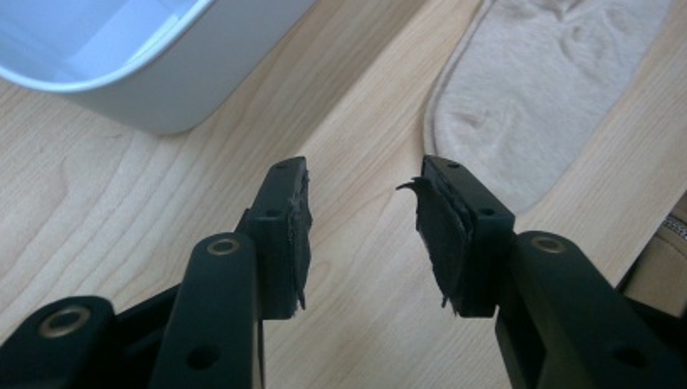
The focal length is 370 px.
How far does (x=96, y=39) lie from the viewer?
180 millimetres

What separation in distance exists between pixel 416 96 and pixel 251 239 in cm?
14.2

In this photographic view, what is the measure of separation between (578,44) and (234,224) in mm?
210

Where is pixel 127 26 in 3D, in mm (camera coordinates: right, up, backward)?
(-109, 85, -181)

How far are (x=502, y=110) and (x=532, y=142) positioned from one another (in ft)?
0.078

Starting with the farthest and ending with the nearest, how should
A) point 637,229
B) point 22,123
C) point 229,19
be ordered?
point 637,229 → point 22,123 → point 229,19

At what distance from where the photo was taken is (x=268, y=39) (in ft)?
0.564

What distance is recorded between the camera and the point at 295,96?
0.617 ft

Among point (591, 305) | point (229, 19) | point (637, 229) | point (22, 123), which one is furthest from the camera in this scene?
point (637, 229)

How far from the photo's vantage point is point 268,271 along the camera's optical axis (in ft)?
0.271

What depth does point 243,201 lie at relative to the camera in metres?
0.182

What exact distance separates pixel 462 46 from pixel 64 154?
212 mm

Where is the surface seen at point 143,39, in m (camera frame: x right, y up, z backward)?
(-0.101, 0.078, -0.182)

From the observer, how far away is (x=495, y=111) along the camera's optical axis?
0.196m

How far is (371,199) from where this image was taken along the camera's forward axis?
0.188 metres

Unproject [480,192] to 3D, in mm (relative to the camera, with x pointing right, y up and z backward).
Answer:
(33, 0, -88)

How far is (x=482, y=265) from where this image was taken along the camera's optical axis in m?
0.081

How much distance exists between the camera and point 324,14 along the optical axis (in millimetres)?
192

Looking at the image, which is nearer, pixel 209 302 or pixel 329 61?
pixel 209 302

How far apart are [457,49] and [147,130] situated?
0.162 metres

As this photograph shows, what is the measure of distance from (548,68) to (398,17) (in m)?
0.087

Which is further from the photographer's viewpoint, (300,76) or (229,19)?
(300,76)

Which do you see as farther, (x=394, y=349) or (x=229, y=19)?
(x=394, y=349)
